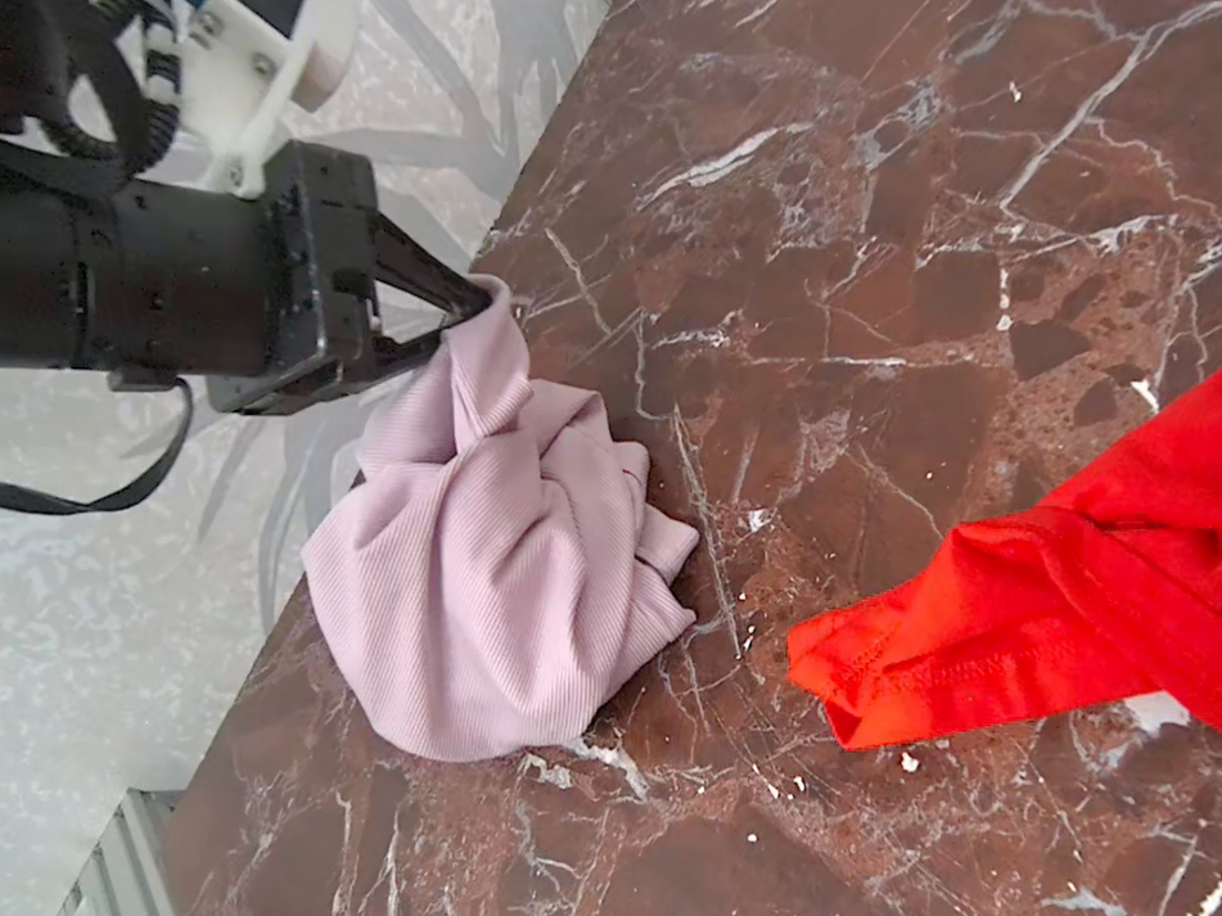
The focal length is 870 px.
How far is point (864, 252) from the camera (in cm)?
38.9
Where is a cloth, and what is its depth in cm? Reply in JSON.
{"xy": [495, 560], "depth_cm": 35.4}
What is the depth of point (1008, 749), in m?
0.268
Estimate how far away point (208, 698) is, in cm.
67.4
